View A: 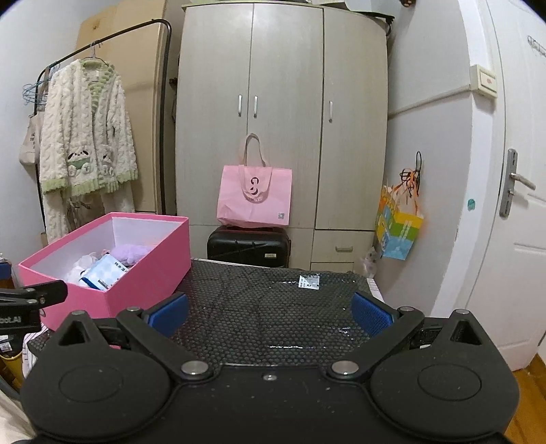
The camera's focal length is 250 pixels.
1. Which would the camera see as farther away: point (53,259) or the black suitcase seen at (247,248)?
black suitcase seen at (247,248)
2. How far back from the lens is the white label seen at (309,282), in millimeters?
494
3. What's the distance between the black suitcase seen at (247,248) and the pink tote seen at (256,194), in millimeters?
234
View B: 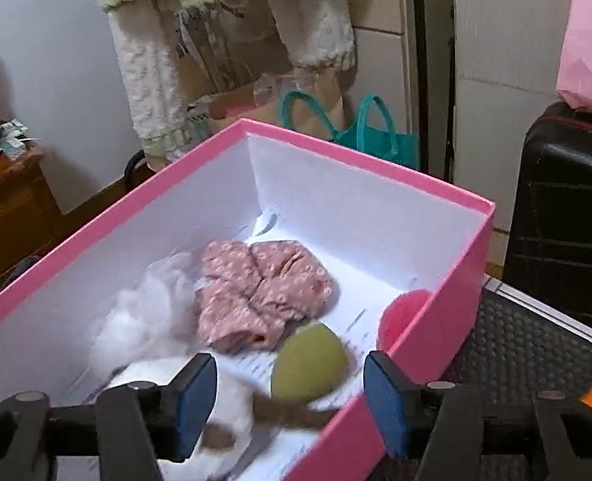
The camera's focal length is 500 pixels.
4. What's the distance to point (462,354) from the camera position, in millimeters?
329
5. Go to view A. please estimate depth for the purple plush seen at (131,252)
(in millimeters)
421
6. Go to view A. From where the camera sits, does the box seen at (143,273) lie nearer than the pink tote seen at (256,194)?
yes
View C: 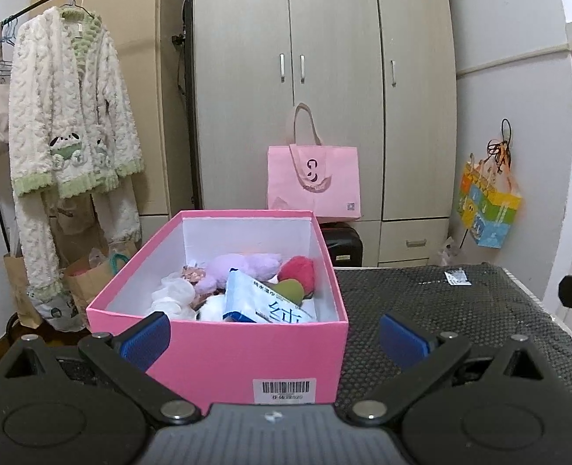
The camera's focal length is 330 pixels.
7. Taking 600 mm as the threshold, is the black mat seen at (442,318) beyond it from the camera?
no
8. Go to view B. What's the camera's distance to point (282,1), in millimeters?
1099
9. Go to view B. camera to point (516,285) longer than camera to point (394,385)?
yes
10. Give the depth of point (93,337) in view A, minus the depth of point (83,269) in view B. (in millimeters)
-248
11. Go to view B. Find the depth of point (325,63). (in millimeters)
1199
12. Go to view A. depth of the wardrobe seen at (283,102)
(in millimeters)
1064
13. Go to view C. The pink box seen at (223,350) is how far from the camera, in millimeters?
222
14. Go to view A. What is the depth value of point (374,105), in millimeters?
1066
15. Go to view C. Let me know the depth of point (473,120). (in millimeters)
1107
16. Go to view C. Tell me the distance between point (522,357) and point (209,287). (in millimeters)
358
